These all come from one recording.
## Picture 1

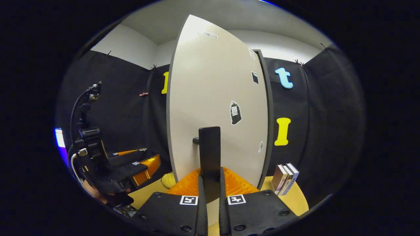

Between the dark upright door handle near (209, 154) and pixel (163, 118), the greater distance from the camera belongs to pixel (163, 118).
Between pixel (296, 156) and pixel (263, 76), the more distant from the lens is pixel (296, 156).
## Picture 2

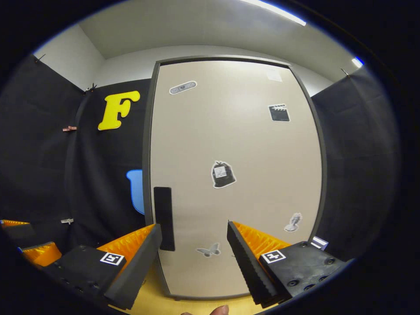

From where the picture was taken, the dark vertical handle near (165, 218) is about 8 inches away.
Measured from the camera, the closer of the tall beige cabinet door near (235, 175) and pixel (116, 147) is the tall beige cabinet door near (235, 175).
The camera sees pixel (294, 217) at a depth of 9 inches.
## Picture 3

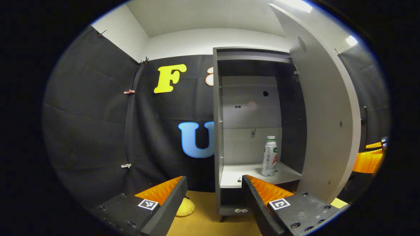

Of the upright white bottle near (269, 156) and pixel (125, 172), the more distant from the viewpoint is pixel (125, 172).
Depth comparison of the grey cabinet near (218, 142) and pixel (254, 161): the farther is pixel (254, 161).
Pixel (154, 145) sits 34 inches from the camera.
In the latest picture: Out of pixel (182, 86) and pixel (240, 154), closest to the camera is pixel (240, 154).
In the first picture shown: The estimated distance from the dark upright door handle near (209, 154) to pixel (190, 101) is 3 inches.
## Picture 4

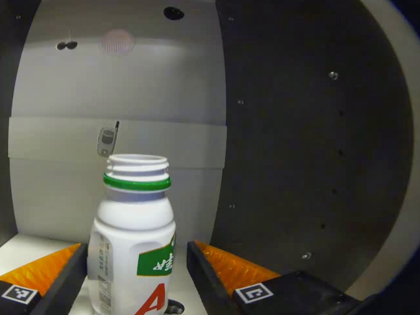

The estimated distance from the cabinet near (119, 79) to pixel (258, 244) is 12 inches.
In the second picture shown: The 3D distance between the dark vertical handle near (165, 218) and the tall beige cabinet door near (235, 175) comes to 6 inches.
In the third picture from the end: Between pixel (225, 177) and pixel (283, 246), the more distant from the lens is pixel (225, 177).
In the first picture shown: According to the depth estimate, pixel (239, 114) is 8 inches from the camera.
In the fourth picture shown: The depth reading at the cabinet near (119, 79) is 10 inches.
